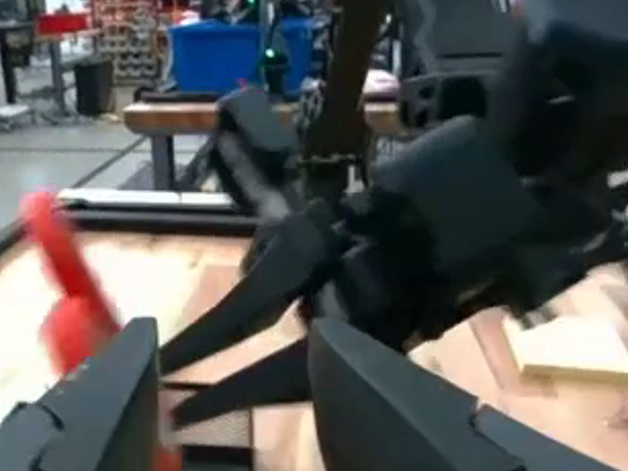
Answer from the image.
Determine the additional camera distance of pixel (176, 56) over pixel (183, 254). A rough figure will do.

1.3 m.

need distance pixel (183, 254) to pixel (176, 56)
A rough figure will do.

1.5 m.

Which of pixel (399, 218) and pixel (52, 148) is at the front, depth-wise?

Pixel (399, 218).

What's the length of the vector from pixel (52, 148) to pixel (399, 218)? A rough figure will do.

4.9 m.

